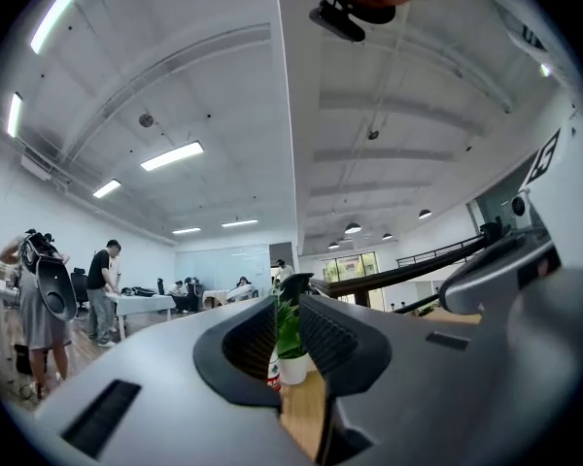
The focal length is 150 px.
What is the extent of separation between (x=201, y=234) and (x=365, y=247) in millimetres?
7472

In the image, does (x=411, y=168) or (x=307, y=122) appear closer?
(x=307, y=122)

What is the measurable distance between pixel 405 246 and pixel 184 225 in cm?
1055.9

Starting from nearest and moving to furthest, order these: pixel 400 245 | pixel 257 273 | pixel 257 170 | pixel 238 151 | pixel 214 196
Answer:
pixel 238 151, pixel 257 170, pixel 214 196, pixel 257 273, pixel 400 245

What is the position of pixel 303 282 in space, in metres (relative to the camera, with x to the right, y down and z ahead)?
(0.067, 0.277, 0.791)

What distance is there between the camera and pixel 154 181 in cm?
299.9

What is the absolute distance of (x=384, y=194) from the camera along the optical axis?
512.3 cm

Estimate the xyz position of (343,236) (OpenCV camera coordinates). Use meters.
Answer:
(2.533, 0.176, 6.973)

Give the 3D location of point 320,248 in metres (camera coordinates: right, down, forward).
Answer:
(1.350, 0.715, 6.858)

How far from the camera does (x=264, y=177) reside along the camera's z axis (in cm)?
386.6

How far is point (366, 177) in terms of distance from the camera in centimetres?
423.6

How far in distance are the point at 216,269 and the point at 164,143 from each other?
14.549 ft

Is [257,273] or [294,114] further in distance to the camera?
[257,273]

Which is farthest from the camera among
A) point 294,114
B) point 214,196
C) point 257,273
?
point 257,273

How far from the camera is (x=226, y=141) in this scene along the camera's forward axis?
2.543 m

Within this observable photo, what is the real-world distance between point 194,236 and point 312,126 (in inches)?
246.56

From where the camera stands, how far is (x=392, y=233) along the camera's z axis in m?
6.774

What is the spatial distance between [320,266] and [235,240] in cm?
388.0

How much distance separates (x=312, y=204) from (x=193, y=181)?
155.22 inches

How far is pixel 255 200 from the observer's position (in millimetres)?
4912

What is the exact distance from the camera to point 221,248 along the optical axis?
5412 mm

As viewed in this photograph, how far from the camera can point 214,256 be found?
5287 millimetres

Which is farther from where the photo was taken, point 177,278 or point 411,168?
point 177,278
